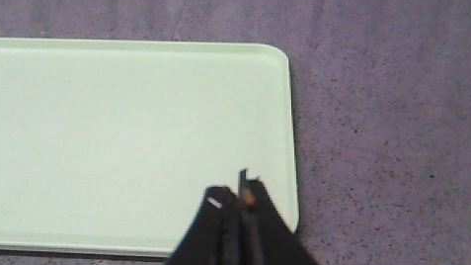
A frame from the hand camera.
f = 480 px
Horizontal alignment with the large rectangular light-green tray seen at (59,144) requires moving which way, left or right?
Options: left | right

left

What forward distance along the approach axis separates the fingertips from the large rectangular light-green tray seen at (59,144)?
Options: 64 millimeters | 128 millimeters | 259 millimeters | 523 millimeters

259 millimeters

